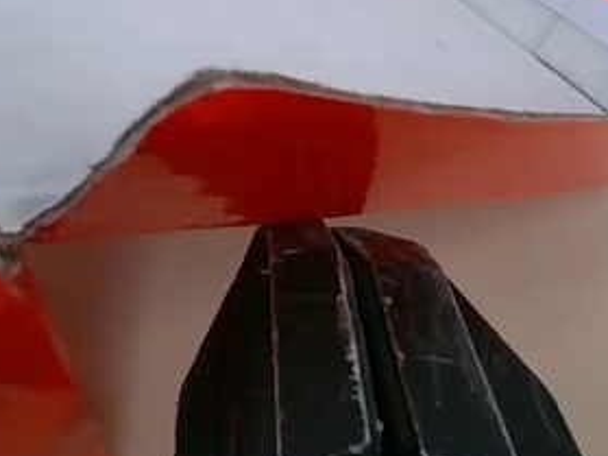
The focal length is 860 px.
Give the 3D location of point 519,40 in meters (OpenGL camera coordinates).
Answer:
(0.041, 0.036, -0.165)

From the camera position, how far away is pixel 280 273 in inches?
2.98

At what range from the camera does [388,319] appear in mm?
71

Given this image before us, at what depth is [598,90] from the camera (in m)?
0.154

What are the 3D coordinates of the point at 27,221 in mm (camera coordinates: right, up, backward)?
(-21, 0, -65)

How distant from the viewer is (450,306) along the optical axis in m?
0.074

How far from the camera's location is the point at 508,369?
0.230 ft

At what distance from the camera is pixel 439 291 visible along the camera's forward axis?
76mm

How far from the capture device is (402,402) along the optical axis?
65 millimetres

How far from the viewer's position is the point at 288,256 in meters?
0.078

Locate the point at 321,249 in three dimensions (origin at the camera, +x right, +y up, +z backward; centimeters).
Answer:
(0.2, -0.2, -8.0)

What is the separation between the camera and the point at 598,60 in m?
0.155
